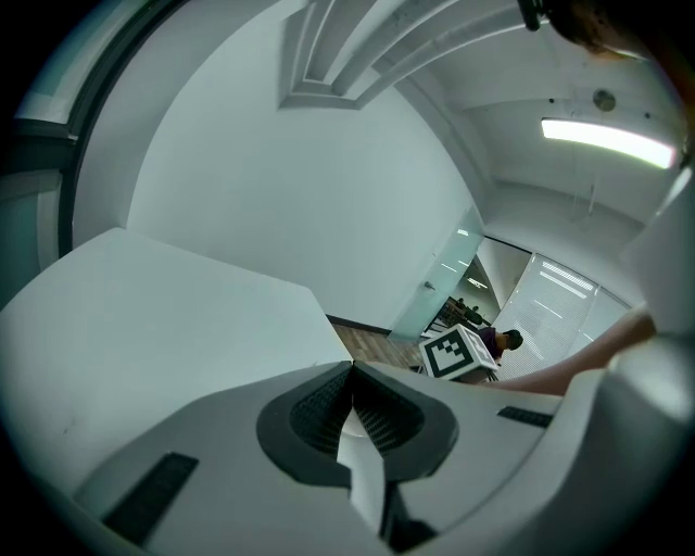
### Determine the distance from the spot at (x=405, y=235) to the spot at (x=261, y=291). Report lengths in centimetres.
167.8 centimetres

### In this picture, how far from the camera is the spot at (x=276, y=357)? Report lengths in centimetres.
23.2 centimetres

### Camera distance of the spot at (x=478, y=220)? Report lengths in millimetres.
2161 millimetres

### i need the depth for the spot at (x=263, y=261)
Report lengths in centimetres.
126.8 centimetres

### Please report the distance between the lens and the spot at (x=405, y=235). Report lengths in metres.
1.731 metres

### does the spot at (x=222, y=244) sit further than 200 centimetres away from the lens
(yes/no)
no

